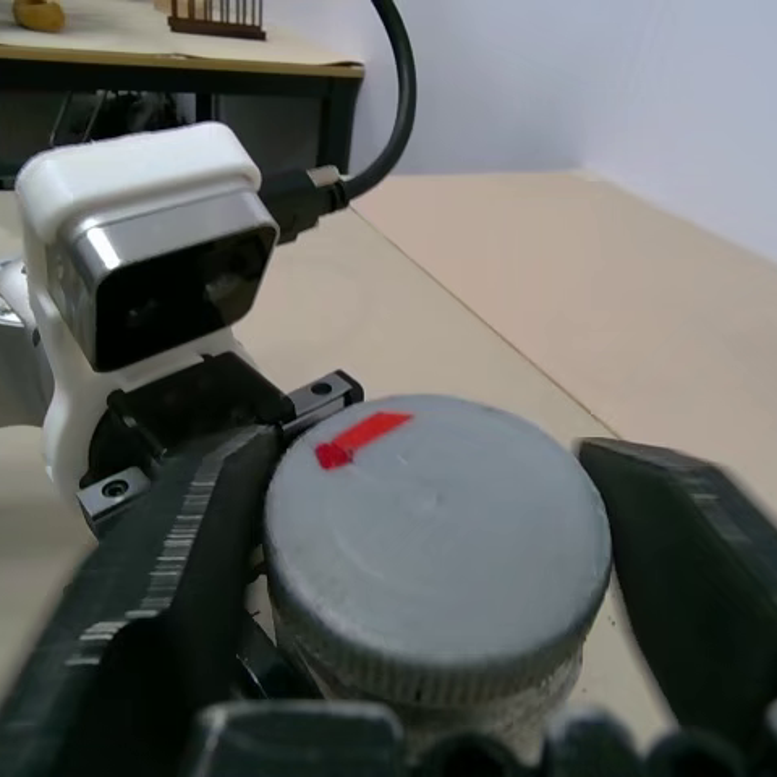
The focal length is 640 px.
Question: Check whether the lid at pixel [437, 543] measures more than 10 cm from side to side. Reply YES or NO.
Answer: NO

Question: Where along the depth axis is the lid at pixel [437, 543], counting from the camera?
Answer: 8.4 cm

